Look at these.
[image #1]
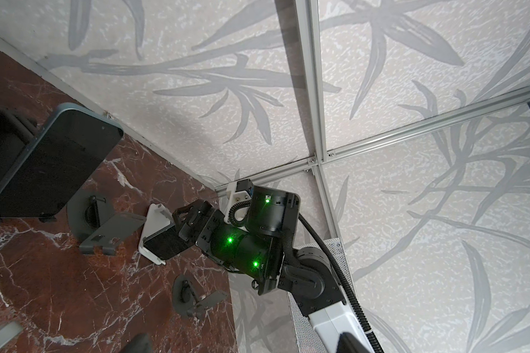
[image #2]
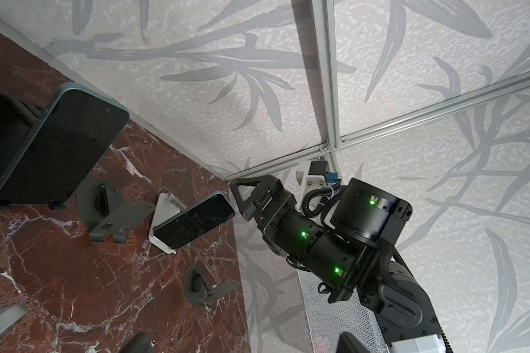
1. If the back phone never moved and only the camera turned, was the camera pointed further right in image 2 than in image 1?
no
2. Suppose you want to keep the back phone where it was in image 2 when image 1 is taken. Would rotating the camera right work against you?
yes
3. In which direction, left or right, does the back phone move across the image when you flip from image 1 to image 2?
right
